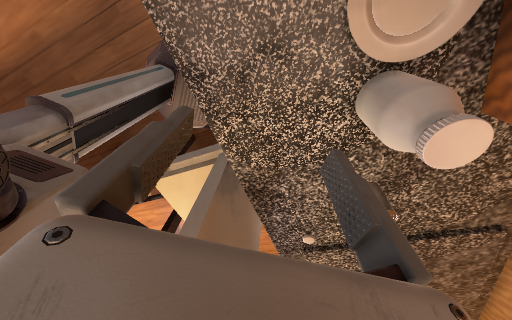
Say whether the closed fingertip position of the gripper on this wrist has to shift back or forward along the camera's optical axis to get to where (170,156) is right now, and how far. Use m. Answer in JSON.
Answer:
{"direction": "back", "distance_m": 0.036}

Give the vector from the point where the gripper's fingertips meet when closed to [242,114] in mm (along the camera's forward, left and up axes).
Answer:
(345, 39, 103)

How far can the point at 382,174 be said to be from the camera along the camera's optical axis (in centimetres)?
54.4

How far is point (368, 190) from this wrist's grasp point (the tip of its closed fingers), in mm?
76

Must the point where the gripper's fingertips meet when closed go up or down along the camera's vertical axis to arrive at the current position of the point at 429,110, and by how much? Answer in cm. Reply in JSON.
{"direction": "up", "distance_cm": 5.7}

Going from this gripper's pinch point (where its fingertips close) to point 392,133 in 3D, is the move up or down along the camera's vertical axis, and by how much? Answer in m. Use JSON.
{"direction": "up", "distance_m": 0.030}

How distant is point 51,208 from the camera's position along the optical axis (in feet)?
1.134

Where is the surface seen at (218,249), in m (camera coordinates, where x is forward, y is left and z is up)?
(0.045, 0.009, -0.021)

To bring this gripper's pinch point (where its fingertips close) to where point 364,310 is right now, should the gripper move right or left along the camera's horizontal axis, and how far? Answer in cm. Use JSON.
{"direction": "right", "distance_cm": 1.9}

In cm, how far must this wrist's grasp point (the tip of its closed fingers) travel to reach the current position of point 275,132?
37.1

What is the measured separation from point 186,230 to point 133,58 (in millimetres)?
1298

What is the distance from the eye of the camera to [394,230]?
87 mm

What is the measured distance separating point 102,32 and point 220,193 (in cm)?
136.0

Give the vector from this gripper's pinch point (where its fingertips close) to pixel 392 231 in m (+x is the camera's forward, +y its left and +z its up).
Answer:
(-0.060, -0.056, -0.046)

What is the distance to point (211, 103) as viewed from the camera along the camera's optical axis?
1.586 ft

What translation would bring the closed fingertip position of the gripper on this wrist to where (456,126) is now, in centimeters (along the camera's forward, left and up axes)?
(9.3, -24.4, 2.8)

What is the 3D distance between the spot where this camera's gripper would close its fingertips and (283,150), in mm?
397

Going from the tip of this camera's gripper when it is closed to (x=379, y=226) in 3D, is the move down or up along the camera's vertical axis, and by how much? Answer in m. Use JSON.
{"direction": "down", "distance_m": 0.044}

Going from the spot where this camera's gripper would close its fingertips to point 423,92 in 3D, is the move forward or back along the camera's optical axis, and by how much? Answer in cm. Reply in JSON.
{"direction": "forward", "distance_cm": 14.2}

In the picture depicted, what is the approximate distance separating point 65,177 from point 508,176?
104.8cm
